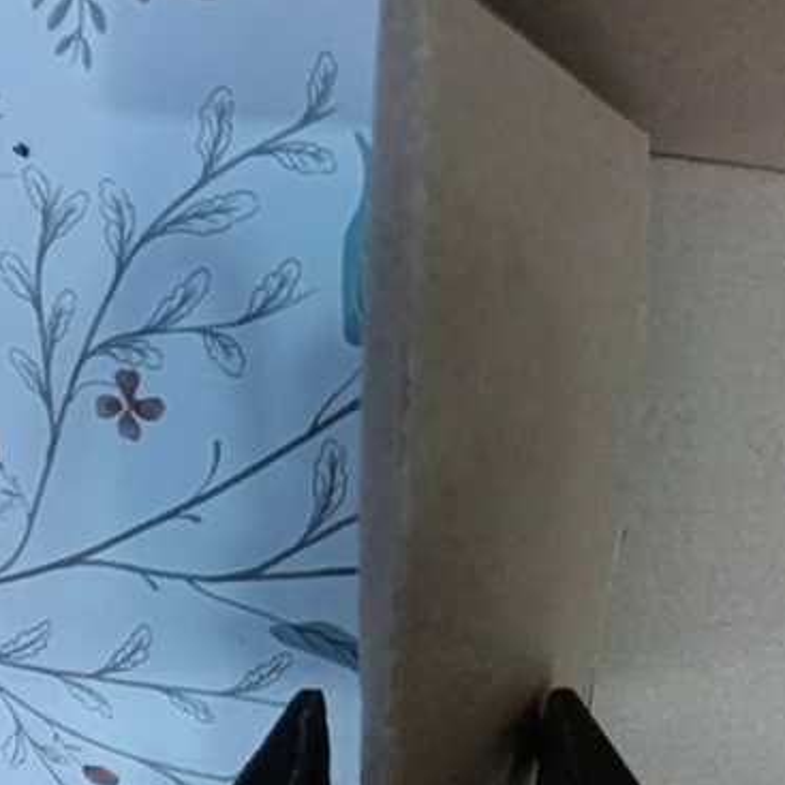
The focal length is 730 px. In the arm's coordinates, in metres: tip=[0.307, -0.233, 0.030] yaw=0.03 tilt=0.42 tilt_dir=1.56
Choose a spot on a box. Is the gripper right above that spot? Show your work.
Box: at (747, 407)
Where the gripper would land: (436, 726)
Gap right in the picture: about 0.054 m
Gap up in the picture: about 0.042 m
Picture right, in the arm's axes = (cos(yaw), sin(yaw)) = (cos(0.03), sin(0.03)) = (1.000, 0.030)
Picture up, in the arm's axes = (-sin(yaw), cos(yaw)) = (-0.030, 1.000)
Move = gap right * picture right + gap up * picture up = 0.054 * (1.000, 0.030) + 0.042 * (-0.030, 1.000) = (0.053, 0.044) m
New position = tip + move = (0.307, -0.233) + (0.053, 0.044) = (0.360, -0.189) m
Distance to move = sqrt(0.053^2 + 0.044^2) = 0.069 m
Lined up (within 0.02 m)? 0.069 >= 0.02, so no
